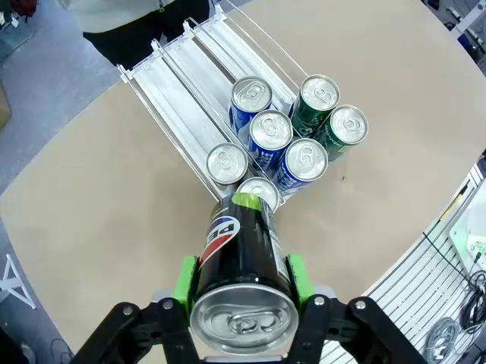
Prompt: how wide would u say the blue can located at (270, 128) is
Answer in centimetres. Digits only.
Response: 4.9

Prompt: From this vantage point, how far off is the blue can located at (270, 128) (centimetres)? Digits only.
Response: 31.8

